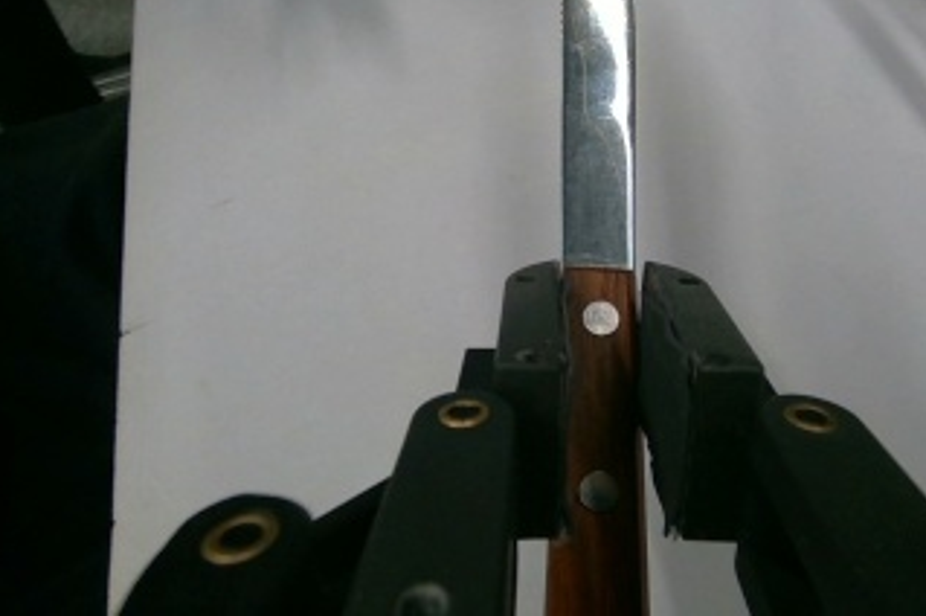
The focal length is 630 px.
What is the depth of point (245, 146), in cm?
20.1
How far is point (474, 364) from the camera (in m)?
0.087
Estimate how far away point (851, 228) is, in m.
0.162
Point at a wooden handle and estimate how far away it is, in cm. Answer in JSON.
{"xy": [593, 573], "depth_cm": 7.6}
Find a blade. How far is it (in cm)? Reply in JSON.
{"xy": [599, 30], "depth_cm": 10.7}
